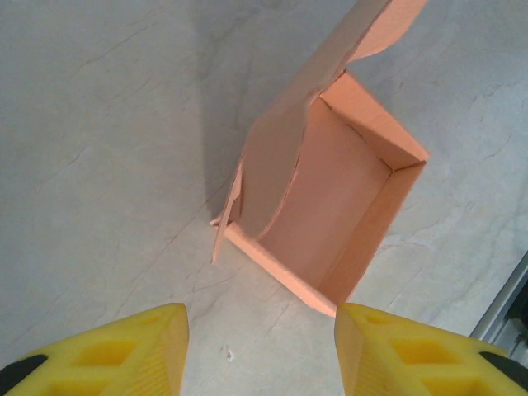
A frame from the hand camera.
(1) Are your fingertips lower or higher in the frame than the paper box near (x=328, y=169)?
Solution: In the frame, the fingertips appear lower than the paper box near (x=328, y=169).
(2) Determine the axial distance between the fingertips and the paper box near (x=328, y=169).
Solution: 0.191 metres along the approach axis.
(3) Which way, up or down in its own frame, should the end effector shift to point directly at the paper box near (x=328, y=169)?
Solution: The gripper should go down.
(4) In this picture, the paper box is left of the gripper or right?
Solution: That's right.
